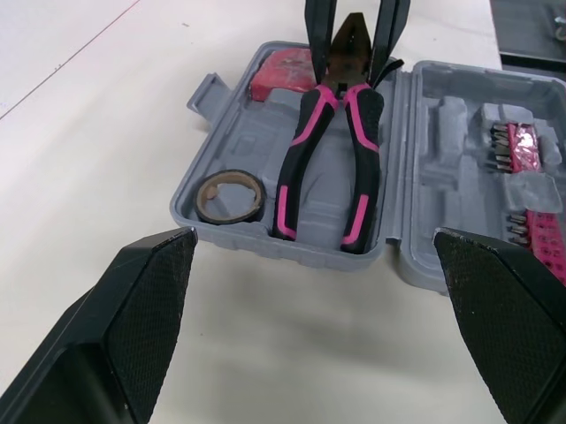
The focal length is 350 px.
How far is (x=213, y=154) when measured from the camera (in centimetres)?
23.1

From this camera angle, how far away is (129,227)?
20.9cm

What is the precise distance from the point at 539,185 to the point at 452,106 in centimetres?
8.1

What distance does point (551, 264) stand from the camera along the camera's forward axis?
0.569 ft

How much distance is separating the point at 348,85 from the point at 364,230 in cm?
9.2

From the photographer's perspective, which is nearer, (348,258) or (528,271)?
(528,271)

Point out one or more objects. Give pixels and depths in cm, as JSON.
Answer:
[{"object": "pliers", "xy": [363, 132], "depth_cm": 19.3}, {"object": "tape roll", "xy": [231, 215], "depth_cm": 20.3}]

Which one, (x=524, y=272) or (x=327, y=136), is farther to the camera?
(x=327, y=136)

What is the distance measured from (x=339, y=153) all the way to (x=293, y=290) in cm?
10.4

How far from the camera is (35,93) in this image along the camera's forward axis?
0.308 metres

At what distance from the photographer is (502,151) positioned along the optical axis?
22.7cm

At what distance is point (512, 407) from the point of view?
6.8 cm

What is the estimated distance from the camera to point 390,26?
193 mm

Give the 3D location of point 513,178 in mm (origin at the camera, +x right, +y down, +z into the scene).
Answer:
(142, -20, 210)

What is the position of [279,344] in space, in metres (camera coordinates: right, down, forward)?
(-0.002, 0.064, 0.165)

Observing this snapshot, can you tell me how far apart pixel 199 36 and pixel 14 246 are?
267 mm

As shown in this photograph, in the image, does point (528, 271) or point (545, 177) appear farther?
point (545, 177)

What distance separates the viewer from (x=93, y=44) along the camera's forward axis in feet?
1.176
